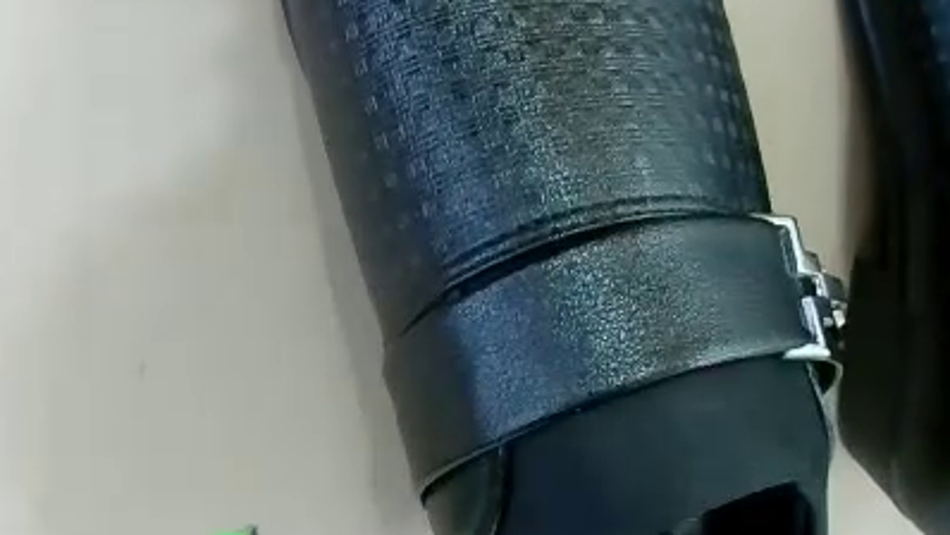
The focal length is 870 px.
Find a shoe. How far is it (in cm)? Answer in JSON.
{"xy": [605, 326], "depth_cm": 11.5}
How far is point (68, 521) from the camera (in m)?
0.202
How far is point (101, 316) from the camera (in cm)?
18.5
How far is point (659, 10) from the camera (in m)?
0.128
